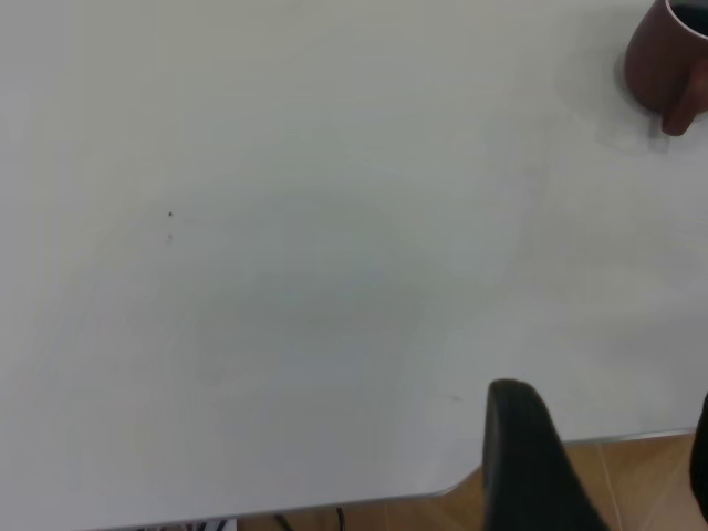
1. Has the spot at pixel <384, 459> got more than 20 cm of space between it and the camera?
Yes.
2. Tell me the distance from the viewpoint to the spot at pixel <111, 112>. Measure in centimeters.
About 58.0 cm.
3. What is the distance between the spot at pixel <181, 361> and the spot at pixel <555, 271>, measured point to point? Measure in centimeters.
About 28.6 cm apart.
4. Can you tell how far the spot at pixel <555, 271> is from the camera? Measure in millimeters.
I'd estimate 519 mm.
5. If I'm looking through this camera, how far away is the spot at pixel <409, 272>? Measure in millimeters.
About 517 mm from the camera.
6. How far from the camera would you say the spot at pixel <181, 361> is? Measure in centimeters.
It's roughly 48.5 cm from the lens.
